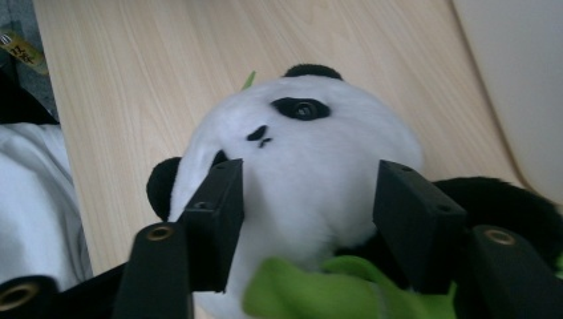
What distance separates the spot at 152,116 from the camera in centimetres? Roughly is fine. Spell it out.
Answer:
Twenty-four centimetres
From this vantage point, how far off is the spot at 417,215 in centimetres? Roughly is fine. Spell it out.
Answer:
Eight centimetres
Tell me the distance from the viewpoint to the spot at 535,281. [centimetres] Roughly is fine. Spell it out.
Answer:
Five centimetres
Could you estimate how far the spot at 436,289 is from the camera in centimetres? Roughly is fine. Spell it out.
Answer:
Seven centimetres
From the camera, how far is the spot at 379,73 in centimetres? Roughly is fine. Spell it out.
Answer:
Twenty-four centimetres
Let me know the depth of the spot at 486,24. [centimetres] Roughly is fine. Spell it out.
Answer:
Twenty-one centimetres
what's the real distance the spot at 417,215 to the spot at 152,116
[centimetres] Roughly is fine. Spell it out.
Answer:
Twenty-three centimetres
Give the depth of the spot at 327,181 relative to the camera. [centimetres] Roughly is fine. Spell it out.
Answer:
Twelve centimetres
